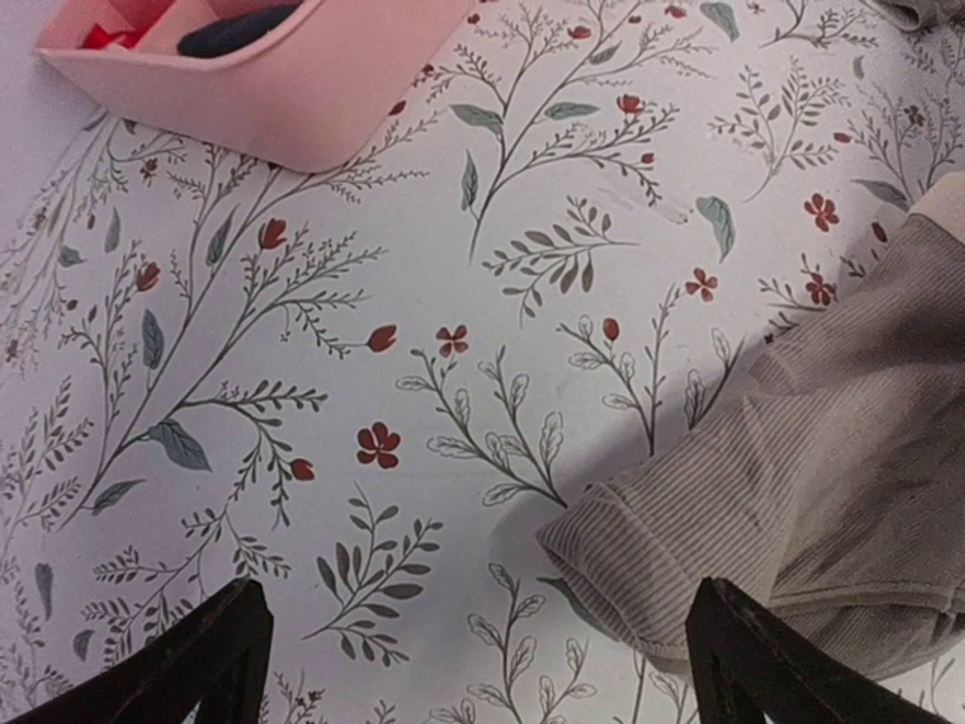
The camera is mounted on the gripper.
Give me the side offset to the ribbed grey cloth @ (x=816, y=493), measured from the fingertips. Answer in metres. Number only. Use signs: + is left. -0.11
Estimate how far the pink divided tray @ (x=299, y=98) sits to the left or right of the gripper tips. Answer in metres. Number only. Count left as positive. 0.06
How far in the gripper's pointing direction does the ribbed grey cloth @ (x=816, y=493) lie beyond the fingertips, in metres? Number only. 0.04
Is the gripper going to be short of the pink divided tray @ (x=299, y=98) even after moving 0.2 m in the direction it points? No.
